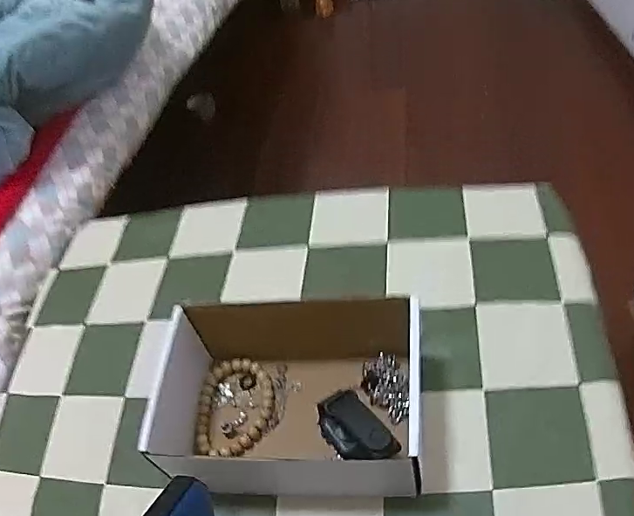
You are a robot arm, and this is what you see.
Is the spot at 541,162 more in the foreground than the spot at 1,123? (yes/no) no
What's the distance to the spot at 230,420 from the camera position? 1.4 ft
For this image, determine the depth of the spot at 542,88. 5.0 ft
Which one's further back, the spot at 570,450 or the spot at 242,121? the spot at 242,121
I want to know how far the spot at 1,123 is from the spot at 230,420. 1.7 ft
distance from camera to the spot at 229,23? 7.5 ft
